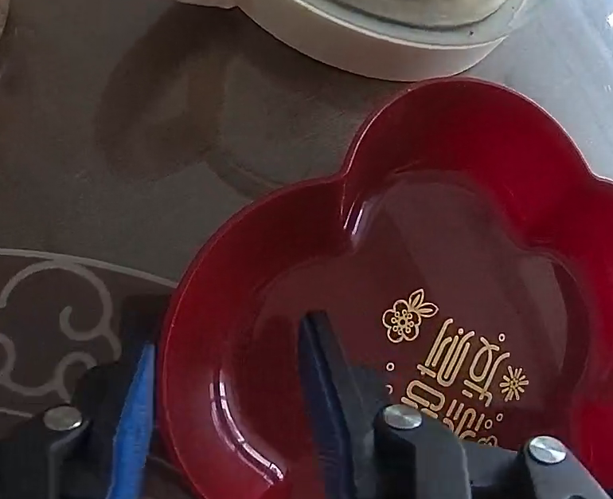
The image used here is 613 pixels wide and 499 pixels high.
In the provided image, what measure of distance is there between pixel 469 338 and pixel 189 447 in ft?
0.318

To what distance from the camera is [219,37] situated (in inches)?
6.30

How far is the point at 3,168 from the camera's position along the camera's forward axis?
0.135 meters

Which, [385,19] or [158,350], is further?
[385,19]

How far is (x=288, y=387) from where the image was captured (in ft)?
0.458

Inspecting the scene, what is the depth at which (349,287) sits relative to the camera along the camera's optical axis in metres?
0.149

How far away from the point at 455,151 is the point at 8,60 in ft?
0.516

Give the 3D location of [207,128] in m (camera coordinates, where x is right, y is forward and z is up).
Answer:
(-0.032, 0.153, 0.039)

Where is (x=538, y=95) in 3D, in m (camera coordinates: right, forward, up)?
(0.104, 0.191, 0.064)

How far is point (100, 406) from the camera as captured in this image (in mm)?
83

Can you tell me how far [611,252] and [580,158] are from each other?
40mm

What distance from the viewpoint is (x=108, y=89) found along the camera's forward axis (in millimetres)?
147

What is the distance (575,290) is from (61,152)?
18.6 cm

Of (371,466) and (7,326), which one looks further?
(7,326)

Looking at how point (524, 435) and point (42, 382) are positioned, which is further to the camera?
point (524, 435)

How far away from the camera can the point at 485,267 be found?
16.0 cm

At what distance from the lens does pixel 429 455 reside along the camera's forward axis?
7.4 cm

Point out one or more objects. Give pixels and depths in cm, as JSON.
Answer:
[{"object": "red flower-shaped plate", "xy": [462, 258], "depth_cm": 16.0}]
